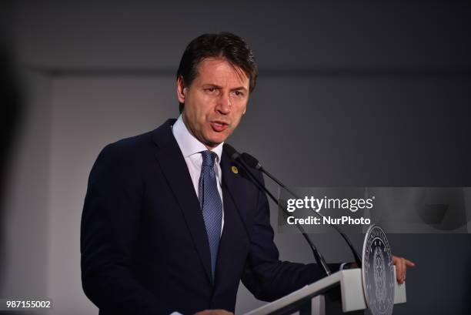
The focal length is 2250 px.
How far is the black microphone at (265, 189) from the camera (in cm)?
460.8
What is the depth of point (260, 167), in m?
4.591
